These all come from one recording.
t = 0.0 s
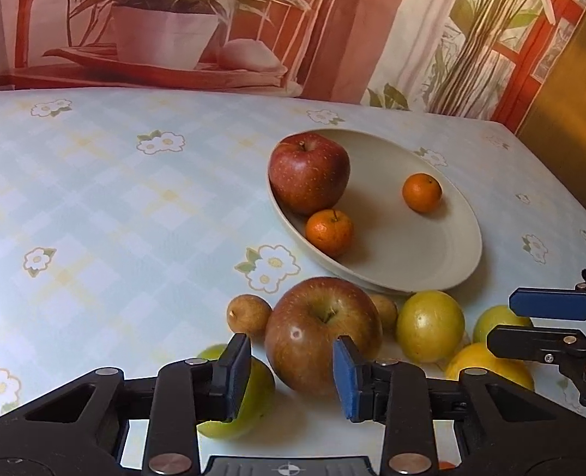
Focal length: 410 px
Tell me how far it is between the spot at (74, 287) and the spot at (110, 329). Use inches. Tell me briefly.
About 1.6 in, straight-line.
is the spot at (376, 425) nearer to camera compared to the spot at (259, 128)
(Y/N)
Y
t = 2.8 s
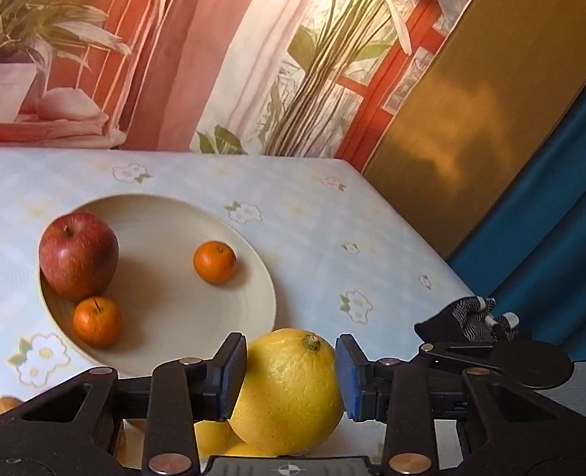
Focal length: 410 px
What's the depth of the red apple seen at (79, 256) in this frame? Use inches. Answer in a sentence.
The red apple seen at (79, 256) sits about 9.6 in away.
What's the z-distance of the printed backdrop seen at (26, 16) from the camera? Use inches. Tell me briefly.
Roughly 13.4 in from the viewpoint.
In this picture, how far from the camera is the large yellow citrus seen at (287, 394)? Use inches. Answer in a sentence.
I'd say 5.5 in.
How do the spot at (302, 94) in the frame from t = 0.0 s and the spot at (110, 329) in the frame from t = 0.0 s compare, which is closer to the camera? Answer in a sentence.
The spot at (110, 329) in the frame from t = 0.0 s sits closer.
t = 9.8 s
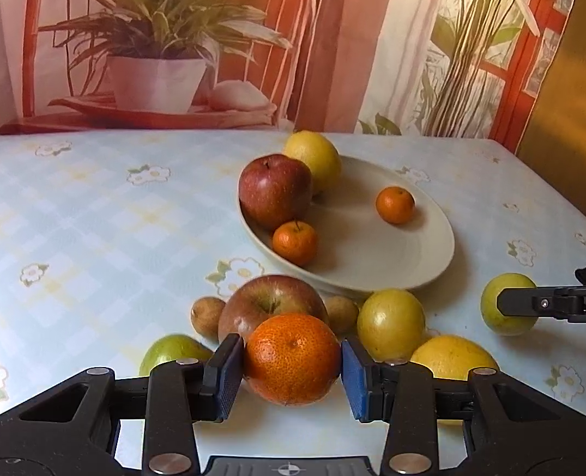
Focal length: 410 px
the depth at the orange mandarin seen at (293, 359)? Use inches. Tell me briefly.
Estimated at 5.4 in.
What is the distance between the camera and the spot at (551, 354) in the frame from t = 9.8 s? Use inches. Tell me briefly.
Roughly 11.4 in from the viewpoint.
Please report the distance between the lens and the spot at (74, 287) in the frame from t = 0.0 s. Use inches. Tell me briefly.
Estimated at 9.1 in.
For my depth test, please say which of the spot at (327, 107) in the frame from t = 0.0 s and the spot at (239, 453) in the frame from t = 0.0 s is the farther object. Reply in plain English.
The spot at (327, 107) in the frame from t = 0.0 s, by depth.
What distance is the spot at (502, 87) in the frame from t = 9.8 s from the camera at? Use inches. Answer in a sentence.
I'd estimate 26.3 in.
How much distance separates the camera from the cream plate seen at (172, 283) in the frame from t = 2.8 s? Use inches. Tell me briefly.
About 13.2 in.
